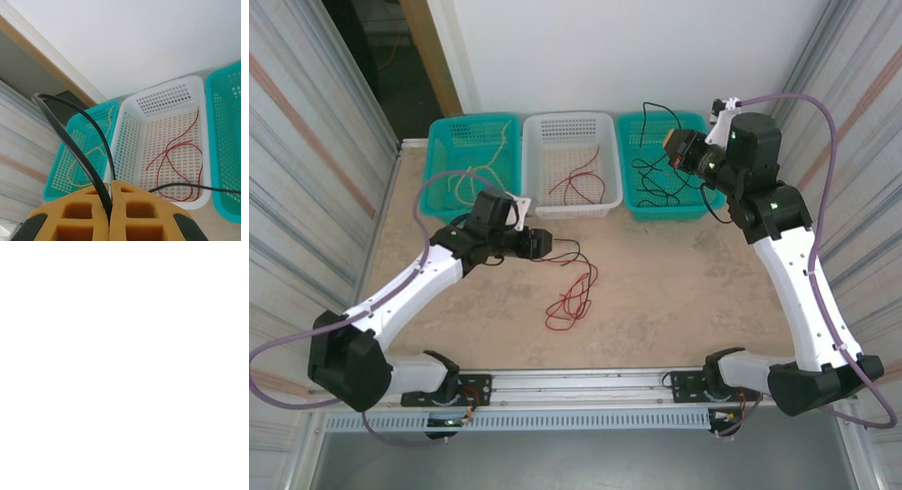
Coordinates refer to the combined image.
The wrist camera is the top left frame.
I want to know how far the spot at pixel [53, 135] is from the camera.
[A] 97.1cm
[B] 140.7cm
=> A
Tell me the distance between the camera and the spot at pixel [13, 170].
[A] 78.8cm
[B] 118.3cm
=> A
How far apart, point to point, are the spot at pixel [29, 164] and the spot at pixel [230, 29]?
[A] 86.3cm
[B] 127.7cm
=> A
